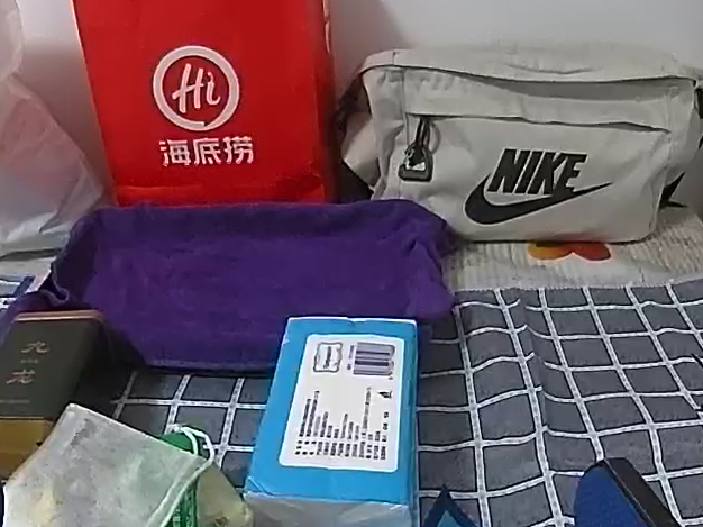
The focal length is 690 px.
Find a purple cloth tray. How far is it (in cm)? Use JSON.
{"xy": [198, 287], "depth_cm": 62.4}
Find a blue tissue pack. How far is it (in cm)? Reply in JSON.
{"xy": [335, 474], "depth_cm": 35.7}
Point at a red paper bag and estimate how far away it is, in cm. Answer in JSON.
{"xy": [204, 54], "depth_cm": 62.2}
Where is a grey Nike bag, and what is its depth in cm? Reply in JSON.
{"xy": [510, 141], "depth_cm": 61.0}
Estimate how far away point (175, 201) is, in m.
0.708
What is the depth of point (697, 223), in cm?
66.5
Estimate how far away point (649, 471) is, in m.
0.393
